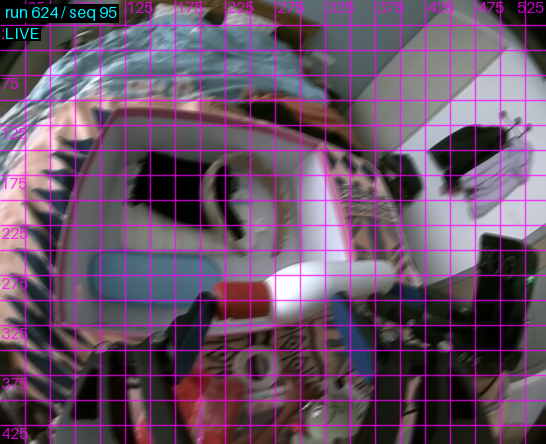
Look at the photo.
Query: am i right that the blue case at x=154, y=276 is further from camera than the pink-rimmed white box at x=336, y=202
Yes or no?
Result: no
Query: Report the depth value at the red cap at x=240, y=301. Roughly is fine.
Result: 0.11 metres
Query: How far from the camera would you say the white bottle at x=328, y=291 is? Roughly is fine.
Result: 0.12 metres
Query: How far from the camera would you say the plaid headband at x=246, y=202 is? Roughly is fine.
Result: 0.30 metres
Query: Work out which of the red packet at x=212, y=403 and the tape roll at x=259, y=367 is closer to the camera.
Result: the red packet
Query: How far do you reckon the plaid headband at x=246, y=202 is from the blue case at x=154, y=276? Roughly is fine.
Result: 0.17 metres
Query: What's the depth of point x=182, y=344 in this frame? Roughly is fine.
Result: 0.07 metres
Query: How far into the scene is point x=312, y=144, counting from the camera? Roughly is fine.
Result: 0.27 metres
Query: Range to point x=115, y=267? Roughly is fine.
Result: 0.17 metres
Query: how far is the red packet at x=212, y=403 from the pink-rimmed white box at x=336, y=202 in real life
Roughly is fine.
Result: 0.27 metres
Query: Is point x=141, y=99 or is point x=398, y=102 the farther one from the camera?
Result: point x=398, y=102
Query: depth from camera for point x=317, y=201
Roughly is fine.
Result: 0.28 metres
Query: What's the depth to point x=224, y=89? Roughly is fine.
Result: 0.53 metres
